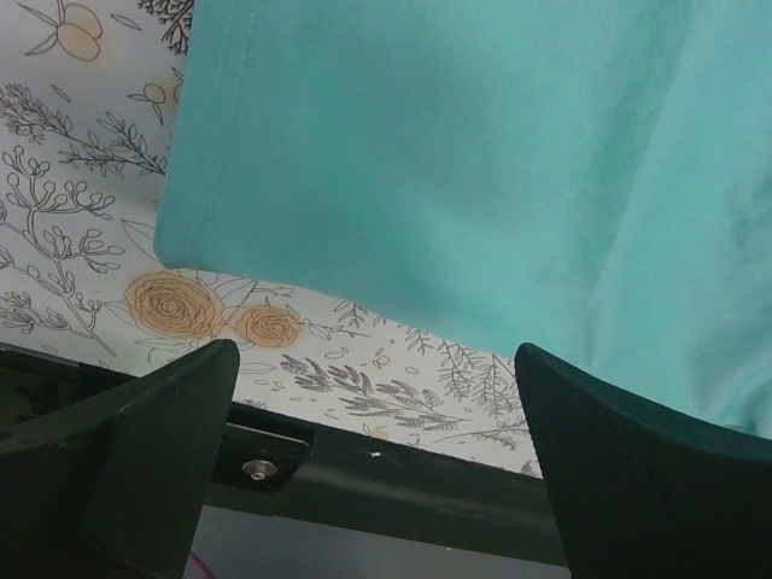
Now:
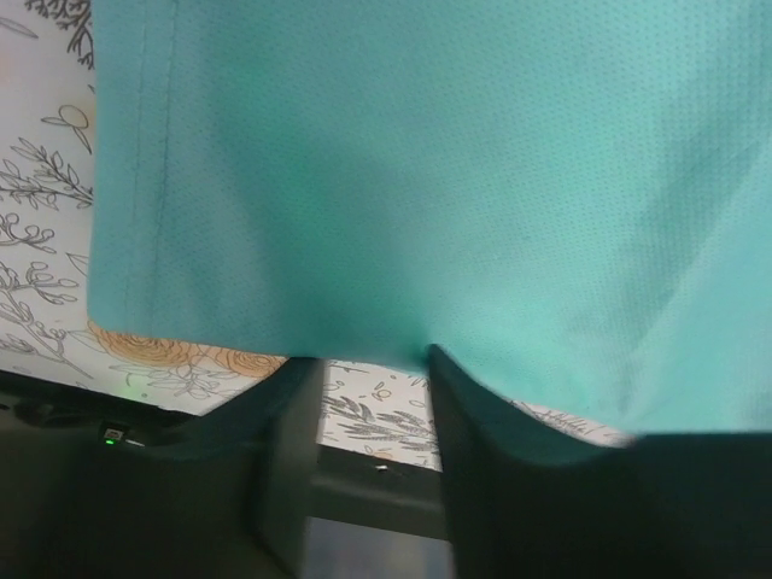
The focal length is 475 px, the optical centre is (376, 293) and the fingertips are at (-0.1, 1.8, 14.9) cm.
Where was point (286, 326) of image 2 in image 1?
[317, 262]
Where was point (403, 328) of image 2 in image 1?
[403, 279]
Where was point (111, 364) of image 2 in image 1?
[137, 339]
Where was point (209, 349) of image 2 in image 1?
[232, 314]
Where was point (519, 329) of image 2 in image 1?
[499, 283]
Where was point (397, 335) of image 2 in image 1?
[398, 286]
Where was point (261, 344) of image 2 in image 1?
[294, 278]
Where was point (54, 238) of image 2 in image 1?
[114, 204]
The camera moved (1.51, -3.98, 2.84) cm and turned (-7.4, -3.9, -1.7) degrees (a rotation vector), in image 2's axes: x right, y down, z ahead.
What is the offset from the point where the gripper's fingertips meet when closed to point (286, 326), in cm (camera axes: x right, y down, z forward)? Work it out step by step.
Match in image 1: (317, 262)
Lens distortion: small
With the camera's turn undone = (317, 262) rotated by (7.4, 3.9, 1.7) degrees = (351, 199)
Disparity in y = 199 - 326 = -127 px
Pixels from centre = 199 - 293 = -94 px
Depth = (focal length * move down - pixels from centre * move ahead) / disparity = (475 * (-3.98) - (-94) * 2.84) / (-127) = (-1890.5 - (-266.96)) / (-127) = -1623.54 / (-127) = 12.8 cm
Right of the camera = (x - centre x) * depth / focal length = (286 - 376) * 12.8 / 475 = -2.4 cm
Down from the camera = (y - centre y) * depth / focal length = (326 - 293) * 12.8 / 475 = 0.9 cm
Offset = (right, down, depth) - fingertips = (-2.4, 0.9, 12.8) - (-0.1, 1.8, 14.9) = (-2.3, -0.9, -2.1) cm
Between the fingers? no
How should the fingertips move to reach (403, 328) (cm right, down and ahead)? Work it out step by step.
Match in image 1: (403, 279)
Lens distortion: small
With the camera's turn undone = (403, 279) rotated by (7.4, 3.9, 1.7) degrees = (438, 218)
Disparity in y = 218 - 328 = -110 px
Pixels from centre = 218 - 293 = -75 px
Depth = (focal length * move down - pixels from centre * move ahead) / disparity = (475 * (-3.98) - (-75) * 2.84) / (-110) = (-1890.5 - (-213)) / (-110) = -1677.5 / (-110) = 15.2 cm
Right of the camera = (x - centre x) * depth / focal length = (403 - 376) * 15.2 / 475 = 0.9 cm
Down from the camera = (y - centre y) * depth / focal length = (328 - 293) * 15.2 / 475 = 1.1 cm
Offset = (right, down, depth) - fingertips = (0.9, 1.1, 15.2) - (-0.1, 1.8, 14.9) = (1.0, -0.7, 0.3) cm
Between the fingers? maybe
